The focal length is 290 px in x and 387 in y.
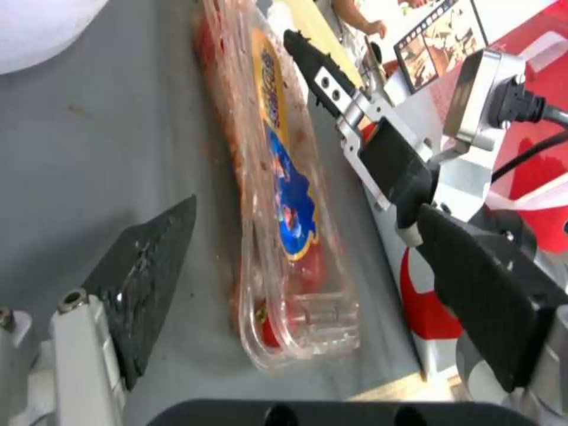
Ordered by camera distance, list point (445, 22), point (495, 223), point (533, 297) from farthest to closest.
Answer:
point (445, 22), point (495, 223), point (533, 297)

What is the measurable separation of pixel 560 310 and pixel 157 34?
0.207 metres

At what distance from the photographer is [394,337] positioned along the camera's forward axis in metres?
0.336

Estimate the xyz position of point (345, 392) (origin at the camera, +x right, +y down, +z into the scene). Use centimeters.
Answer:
(4.6, 9.9, 21.1)

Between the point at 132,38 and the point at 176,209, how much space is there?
0.095 meters

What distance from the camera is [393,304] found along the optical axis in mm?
370

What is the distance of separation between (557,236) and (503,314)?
0.264 metres

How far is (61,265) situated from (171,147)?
0.071 meters

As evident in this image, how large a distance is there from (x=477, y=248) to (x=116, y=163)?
0.143 meters

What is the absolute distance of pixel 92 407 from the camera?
0.056 m

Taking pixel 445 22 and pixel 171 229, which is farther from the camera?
pixel 445 22

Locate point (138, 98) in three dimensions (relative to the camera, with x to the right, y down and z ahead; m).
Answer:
(-0.075, -0.045, 0.149)

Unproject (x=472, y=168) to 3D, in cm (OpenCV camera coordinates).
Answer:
(14.4, -2.5, 21.7)

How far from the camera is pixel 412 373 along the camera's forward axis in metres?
0.345

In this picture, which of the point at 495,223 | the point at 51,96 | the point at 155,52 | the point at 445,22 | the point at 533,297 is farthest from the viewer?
the point at 445,22

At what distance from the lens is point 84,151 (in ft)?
0.388

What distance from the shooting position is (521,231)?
24.5 cm

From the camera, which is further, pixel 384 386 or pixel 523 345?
pixel 384 386

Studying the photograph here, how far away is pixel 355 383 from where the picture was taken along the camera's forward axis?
22.7 centimetres

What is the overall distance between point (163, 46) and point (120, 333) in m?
0.148

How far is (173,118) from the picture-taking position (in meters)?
0.164

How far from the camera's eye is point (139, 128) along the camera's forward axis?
0.471 feet

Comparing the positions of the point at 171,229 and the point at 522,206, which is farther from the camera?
the point at 522,206
